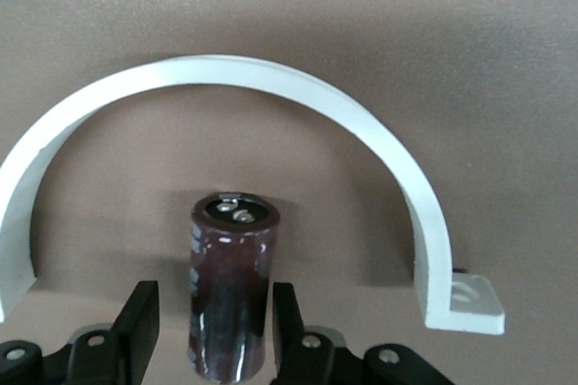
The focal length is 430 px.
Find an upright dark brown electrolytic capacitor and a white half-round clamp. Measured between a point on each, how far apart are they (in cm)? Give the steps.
Upright dark brown electrolytic capacitor: pixel (231, 287), depth ≈ 13.8 cm
White half-round clamp: pixel (203, 71), depth ≈ 12.4 cm
Gap in the image plane ≈ 6.7 cm
Depth gap = 13.8 − 12.4 = 1.4 cm
Total distance = √(gap in the image plane² + depth gap²) = √(6.7² + 1.4²) = 6.8 cm
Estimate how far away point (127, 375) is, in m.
0.123
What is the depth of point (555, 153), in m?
0.146
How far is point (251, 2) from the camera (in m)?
0.138
